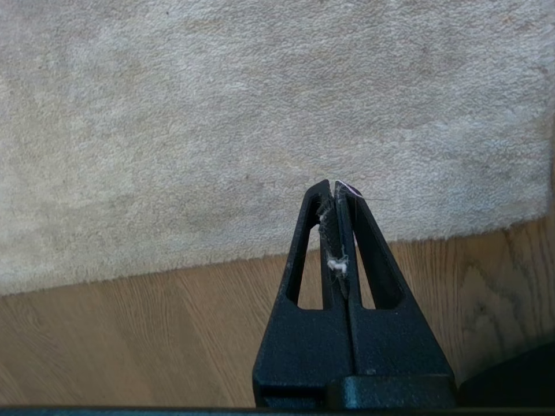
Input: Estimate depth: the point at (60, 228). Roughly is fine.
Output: It's roughly 55 centimeters from the lens.
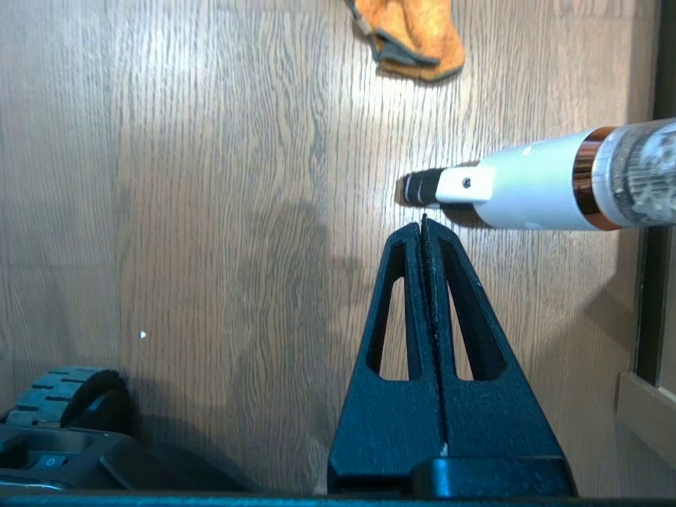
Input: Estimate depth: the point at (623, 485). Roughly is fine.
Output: It's roughly 52 centimeters from the lens.
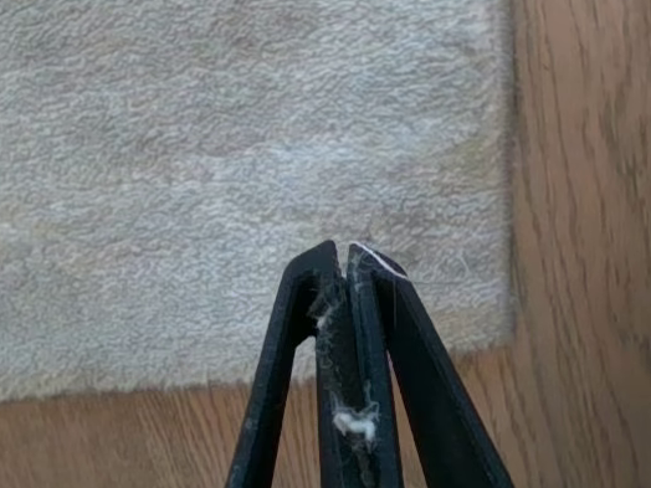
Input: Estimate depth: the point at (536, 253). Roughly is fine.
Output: It's roughly 45 centimeters from the lens.
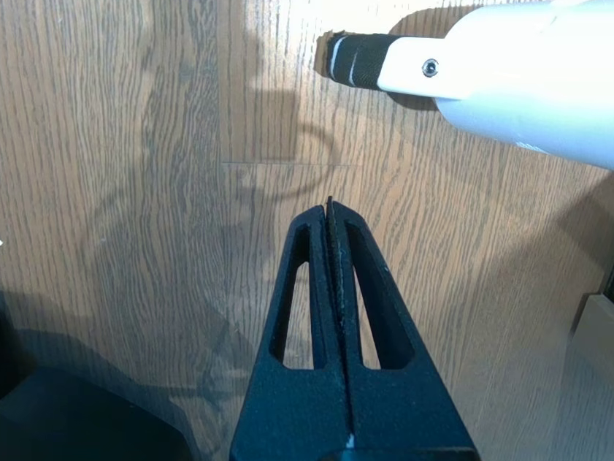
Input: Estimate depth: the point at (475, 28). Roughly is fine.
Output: It's roughly 26 centimeters from the lens.
